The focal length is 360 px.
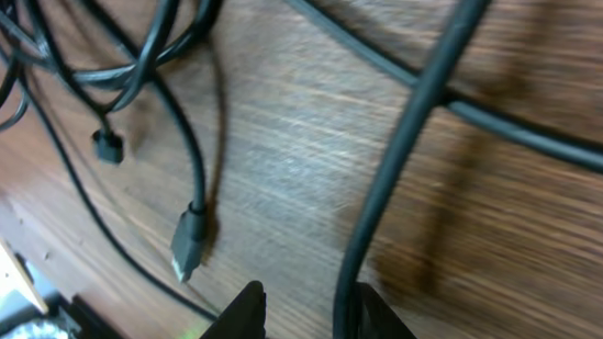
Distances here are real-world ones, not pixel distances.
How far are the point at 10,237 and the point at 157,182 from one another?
1.721 feet

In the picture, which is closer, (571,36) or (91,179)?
(571,36)

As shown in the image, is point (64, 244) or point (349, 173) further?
point (64, 244)

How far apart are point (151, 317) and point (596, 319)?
26.2cm

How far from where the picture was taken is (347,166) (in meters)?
0.08

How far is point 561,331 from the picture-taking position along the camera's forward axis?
0.07 metres

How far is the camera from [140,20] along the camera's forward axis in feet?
0.35

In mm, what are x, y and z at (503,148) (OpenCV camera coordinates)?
(36, -4, 61)

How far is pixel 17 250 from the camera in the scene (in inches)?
21.40

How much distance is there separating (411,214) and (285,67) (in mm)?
44

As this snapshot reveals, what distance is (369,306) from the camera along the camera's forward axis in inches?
3.03

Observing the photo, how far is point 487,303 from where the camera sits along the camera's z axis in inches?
3.07

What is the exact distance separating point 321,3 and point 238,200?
2.74 inches

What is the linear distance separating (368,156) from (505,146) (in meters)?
0.03

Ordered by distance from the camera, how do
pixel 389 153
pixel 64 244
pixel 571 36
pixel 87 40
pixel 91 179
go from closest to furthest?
pixel 571 36 < pixel 389 153 < pixel 87 40 < pixel 91 179 < pixel 64 244

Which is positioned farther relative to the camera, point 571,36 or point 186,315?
point 186,315

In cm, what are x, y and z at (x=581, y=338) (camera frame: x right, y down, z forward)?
(5.5, 3.3, 6.8)

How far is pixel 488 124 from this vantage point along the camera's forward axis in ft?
0.20

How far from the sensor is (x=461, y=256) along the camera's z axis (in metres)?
0.08

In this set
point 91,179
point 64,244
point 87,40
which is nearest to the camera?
point 87,40

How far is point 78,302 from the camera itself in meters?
0.40

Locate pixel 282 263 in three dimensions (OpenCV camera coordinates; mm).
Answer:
(-6, 32, 120)

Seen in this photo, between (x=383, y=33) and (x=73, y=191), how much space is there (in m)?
0.23
